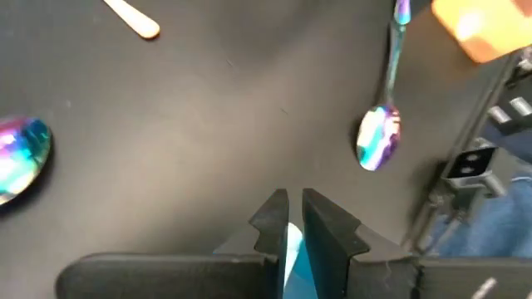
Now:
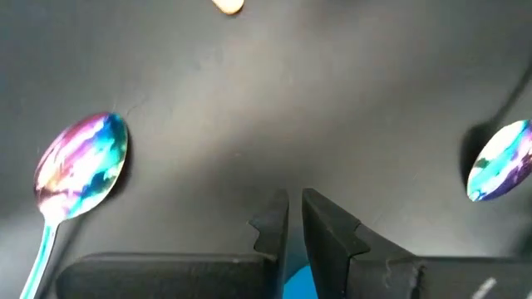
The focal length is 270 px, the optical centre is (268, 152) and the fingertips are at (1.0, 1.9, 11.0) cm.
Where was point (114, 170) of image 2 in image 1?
[24, 180]
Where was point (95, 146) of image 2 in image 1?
[12, 151]
